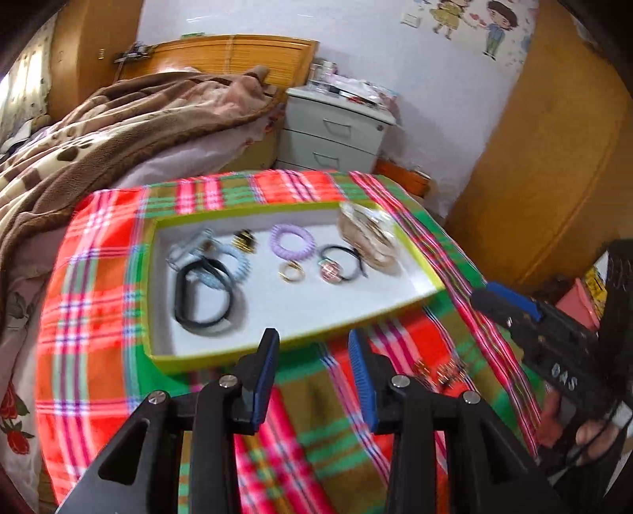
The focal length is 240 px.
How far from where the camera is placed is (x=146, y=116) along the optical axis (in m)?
0.578

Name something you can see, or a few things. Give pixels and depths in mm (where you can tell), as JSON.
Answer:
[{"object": "charm", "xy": [336, 269], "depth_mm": 241}, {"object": "shallow green-edged tray", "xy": [250, 345]}, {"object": "pale blue coil tie", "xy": [241, 269]}, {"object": "plaid cloth", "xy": [91, 316]}, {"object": "black band", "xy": [184, 293]}, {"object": "gold ring", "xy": [291, 273]}]

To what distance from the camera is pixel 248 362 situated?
90mm

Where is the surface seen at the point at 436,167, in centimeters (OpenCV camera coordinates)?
(70.8, -60.0, 117.7)

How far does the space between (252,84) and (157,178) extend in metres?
0.549

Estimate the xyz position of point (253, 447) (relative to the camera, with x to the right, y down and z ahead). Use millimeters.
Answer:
(-41, 121, 133)

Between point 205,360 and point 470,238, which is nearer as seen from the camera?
point 205,360

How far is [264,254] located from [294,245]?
37 millimetres

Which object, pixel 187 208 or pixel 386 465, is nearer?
pixel 386 465

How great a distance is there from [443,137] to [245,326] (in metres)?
1.398

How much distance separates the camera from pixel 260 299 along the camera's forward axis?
0.212 m

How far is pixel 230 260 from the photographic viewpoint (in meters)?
0.232

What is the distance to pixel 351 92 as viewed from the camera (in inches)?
31.24

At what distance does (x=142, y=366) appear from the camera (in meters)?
0.143

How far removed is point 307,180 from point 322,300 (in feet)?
0.723

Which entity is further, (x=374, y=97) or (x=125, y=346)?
(x=374, y=97)

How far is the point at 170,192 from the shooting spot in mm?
280

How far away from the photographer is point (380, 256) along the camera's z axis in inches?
10.27
